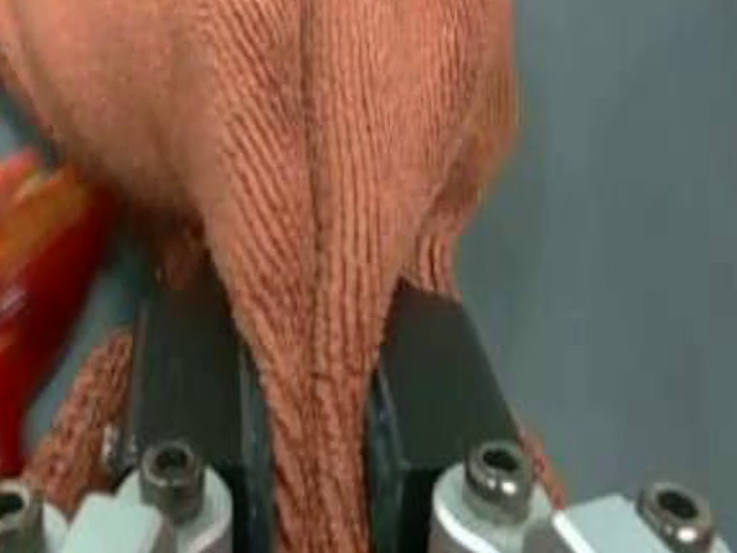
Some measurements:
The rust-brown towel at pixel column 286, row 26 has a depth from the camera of 12.1 centimeters.
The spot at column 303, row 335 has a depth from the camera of 10.9 centimeters.
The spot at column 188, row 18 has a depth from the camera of 12.3 centimeters.
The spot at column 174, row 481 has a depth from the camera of 8.7 centimeters.
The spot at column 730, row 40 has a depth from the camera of 23.0 centimeters.
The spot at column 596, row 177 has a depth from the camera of 19.6 centimeters.
